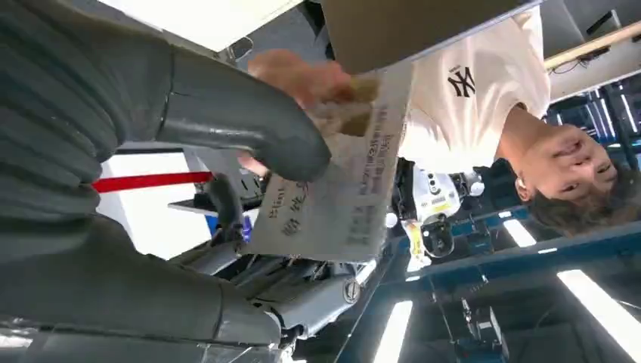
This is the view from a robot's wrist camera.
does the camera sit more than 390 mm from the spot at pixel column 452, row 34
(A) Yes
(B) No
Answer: (B)
